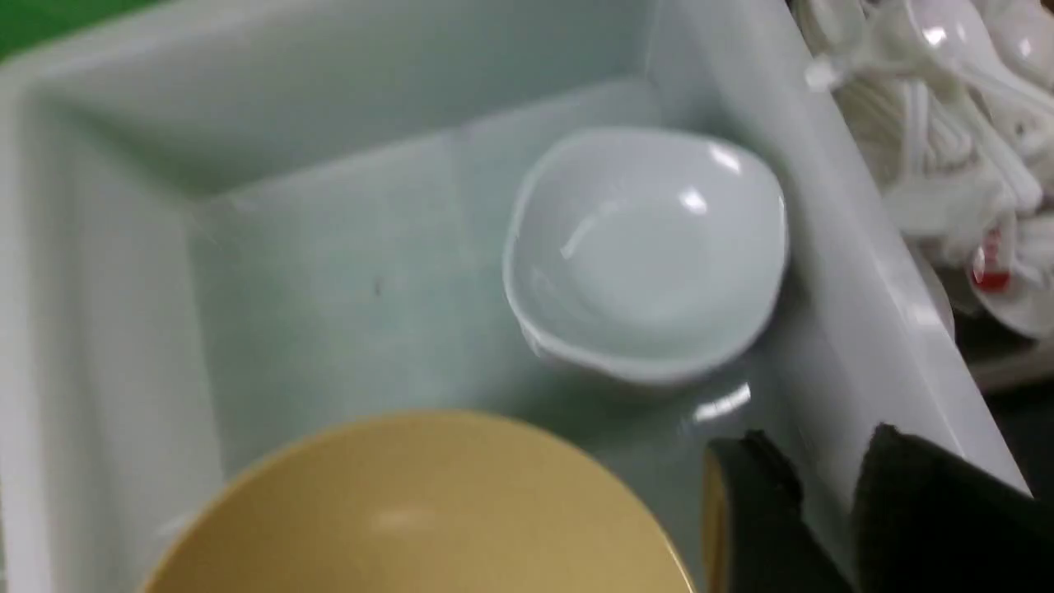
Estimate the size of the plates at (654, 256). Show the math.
Physical span ≈ 12.3 cm
Endpoints: (510, 224), (781, 284)
Span in pixels = √((781 - 510)² + (284 - 224)²) = 278 px
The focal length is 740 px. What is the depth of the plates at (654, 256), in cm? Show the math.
Distance = focal length · physical span / span in pixels = 740 · 12.3 / 278 = 32.7 cm
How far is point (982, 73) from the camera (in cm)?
39.4
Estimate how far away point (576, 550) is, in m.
0.319
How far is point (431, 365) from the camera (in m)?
0.455
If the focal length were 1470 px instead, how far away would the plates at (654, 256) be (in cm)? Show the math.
Distance = focal length · physical span / span in pixels = 1470 · 12.3 / 278 = 65.0 cm
